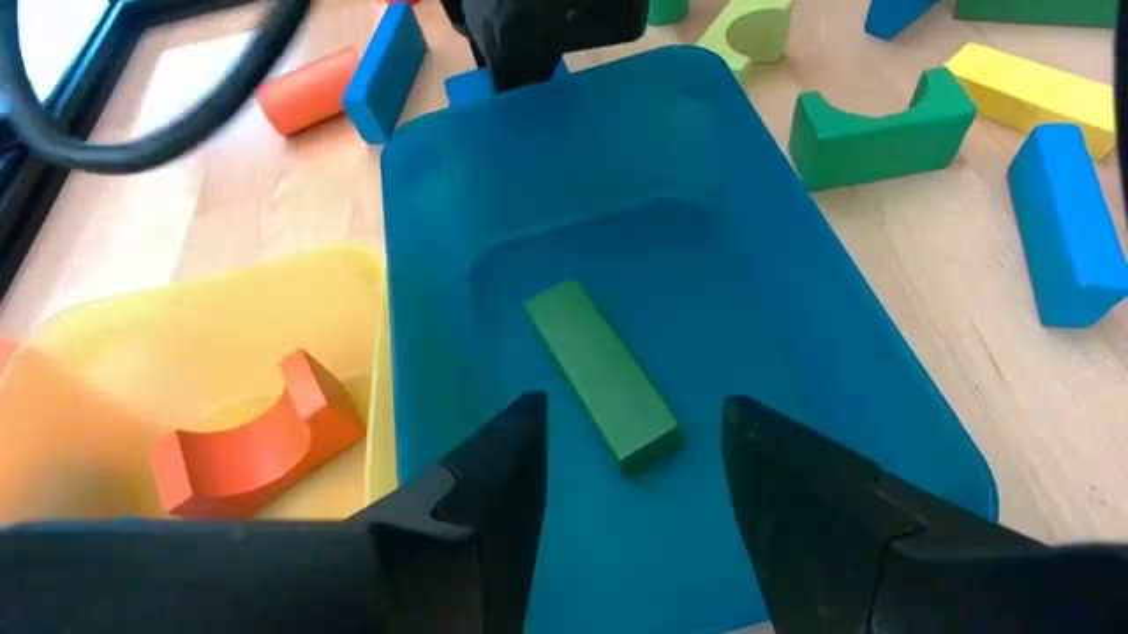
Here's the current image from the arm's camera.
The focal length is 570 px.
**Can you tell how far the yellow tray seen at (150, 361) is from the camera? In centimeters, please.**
21 cm

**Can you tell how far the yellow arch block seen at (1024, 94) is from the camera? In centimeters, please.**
23 cm

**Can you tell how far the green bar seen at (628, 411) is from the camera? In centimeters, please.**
19 cm

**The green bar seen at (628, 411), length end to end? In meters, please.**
0.07 m

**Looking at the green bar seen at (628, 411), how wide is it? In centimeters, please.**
2 cm

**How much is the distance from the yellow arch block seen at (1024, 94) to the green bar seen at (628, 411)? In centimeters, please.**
21 cm

